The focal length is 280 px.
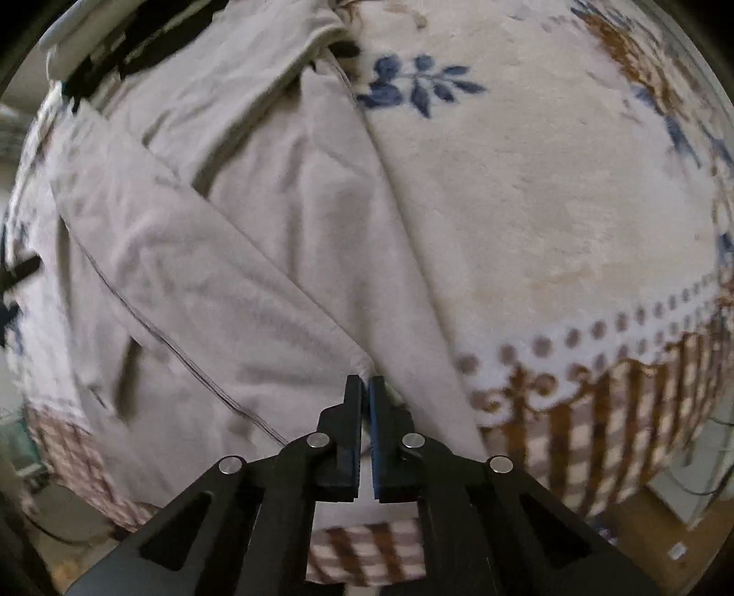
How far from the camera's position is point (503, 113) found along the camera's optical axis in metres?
0.115

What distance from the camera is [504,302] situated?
120 millimetres

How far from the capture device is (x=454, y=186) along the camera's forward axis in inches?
4.87

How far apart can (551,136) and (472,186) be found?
0.216 feet

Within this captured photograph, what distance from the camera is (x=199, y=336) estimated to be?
13.3cm

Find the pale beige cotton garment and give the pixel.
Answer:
[220, 284]

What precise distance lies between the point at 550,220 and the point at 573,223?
0.015m

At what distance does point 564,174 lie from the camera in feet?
0.364

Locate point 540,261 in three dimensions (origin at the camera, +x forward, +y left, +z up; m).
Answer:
(0.116, -0.085, 0.024)

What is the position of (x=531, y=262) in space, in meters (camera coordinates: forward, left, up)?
(0.117, -0.080, 0.023)

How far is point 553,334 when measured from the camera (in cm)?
11.6

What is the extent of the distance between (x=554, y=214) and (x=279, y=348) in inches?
5.83

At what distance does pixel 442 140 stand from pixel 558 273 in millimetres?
89

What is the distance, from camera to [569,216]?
11.1 centimetres

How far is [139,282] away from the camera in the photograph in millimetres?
142
